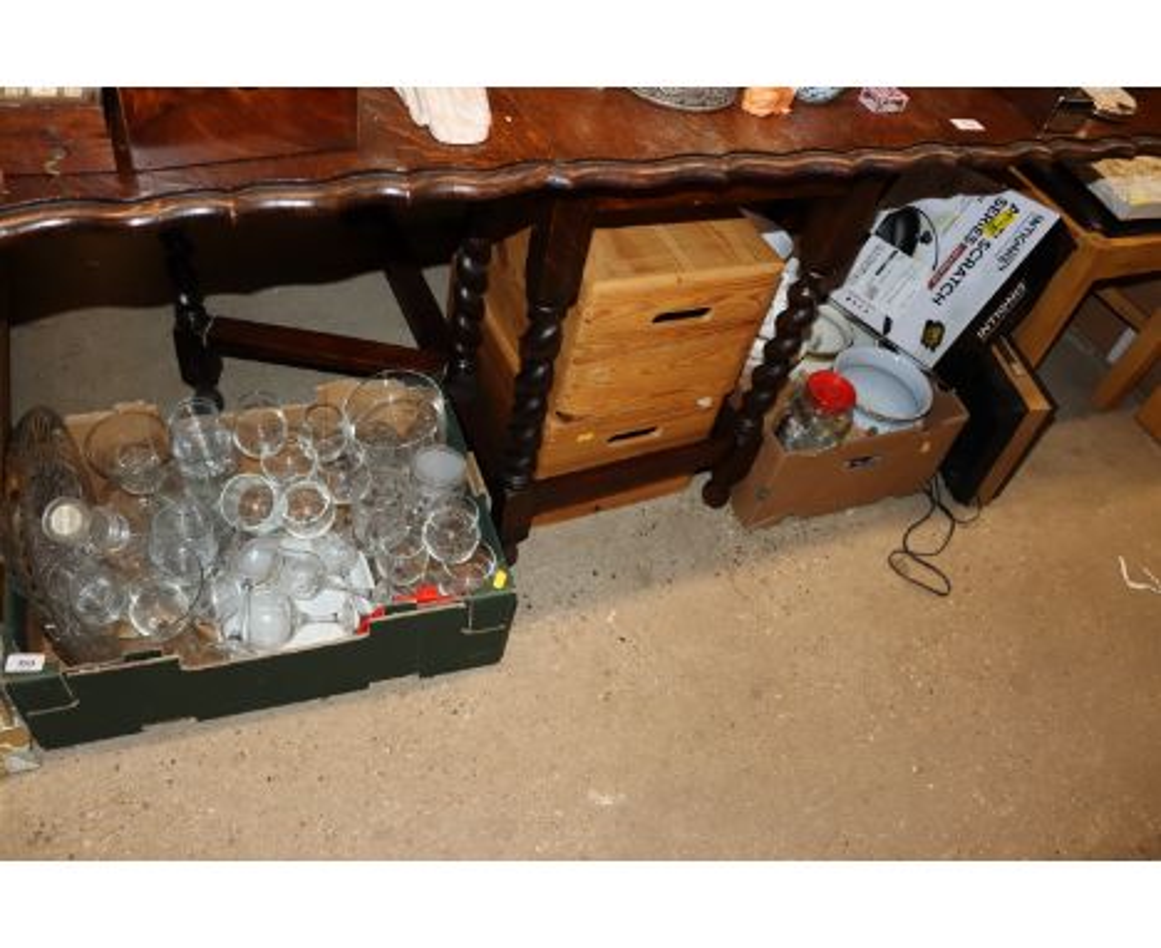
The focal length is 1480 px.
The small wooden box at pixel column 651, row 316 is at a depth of 195 cm.
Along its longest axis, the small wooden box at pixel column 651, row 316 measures 36 cm.
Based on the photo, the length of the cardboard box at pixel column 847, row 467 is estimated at 38 cm.
